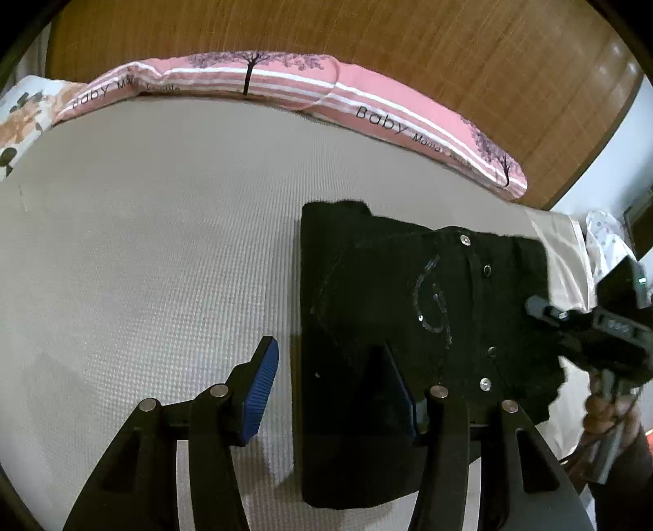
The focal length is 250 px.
> Compute the norm of the vector from the white bed sheet at pixel (163,244) to the spot at pixel (145,443). Answer in cm. Reply in plain English. It may not be in the frame, in which case answer skip.
~16.7 cm
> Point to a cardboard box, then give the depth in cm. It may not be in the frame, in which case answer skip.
skip
